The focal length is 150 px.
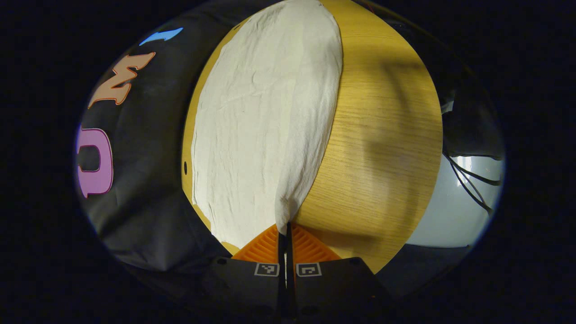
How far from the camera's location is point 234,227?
196mm

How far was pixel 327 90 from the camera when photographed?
0.096 metres

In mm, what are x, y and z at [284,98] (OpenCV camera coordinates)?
(-3, -69, 126)

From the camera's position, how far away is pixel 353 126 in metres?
0.092

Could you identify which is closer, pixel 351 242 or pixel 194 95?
pixel 351 242

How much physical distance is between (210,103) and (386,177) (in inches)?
13.09

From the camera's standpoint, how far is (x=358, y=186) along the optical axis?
92 millimetres

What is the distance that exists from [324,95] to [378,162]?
0.069 metres

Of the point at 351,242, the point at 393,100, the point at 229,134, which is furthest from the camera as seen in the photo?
the point at 229,134

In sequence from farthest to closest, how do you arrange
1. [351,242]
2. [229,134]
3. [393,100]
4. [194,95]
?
[194,95], [229,134], [351,242], [393,100]

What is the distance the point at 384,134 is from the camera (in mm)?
78

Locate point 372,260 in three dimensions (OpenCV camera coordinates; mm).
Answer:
(72, 95, 79)

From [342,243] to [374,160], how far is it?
81 millimetres

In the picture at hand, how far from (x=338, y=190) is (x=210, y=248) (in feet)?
2.369

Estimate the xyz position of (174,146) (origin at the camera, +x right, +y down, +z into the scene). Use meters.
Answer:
(-0.488, -0.077, 0.477)

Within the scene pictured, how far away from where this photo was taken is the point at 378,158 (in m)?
0.082

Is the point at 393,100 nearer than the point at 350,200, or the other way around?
the point at 393,100

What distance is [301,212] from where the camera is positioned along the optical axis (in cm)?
12.4

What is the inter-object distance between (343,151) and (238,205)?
0.155m

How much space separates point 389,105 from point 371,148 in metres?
0.038

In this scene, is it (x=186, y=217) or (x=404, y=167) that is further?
(x=186, y=217)

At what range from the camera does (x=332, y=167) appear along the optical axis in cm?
10.5

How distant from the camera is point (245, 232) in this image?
0.179 meters
